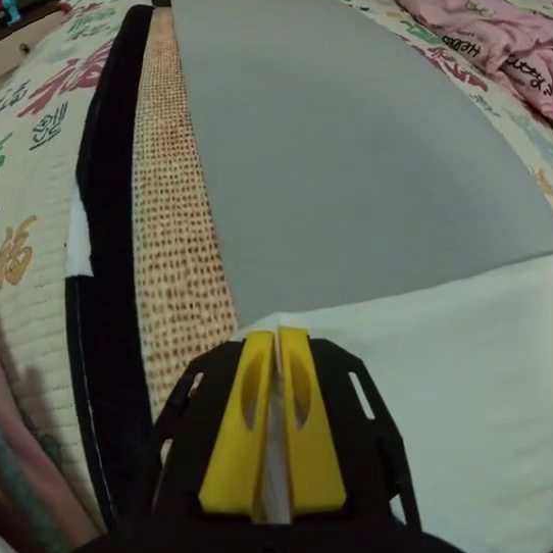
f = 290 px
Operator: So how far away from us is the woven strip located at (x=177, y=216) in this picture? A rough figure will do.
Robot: About 30 centimeters.
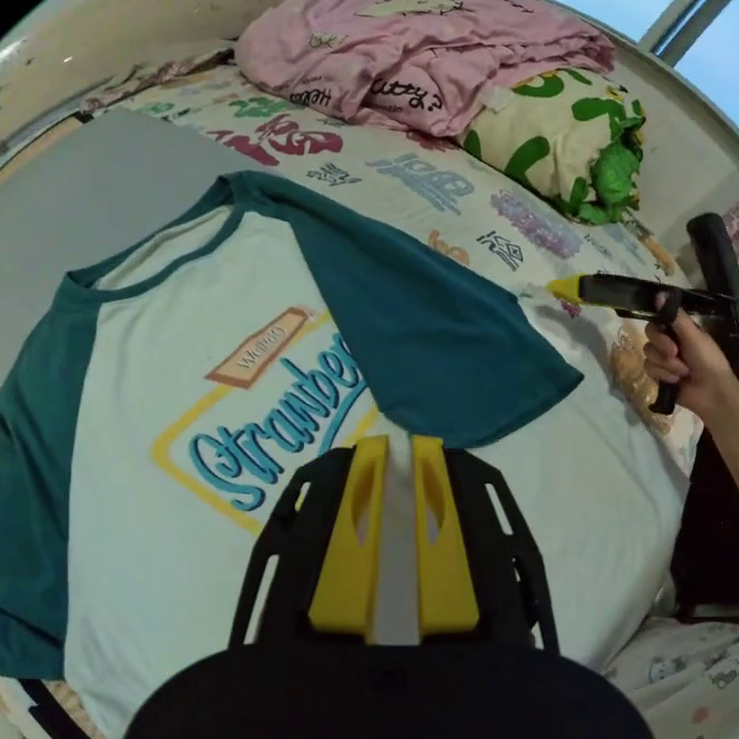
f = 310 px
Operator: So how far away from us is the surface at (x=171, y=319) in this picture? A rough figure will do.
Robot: About 31 centimeters.
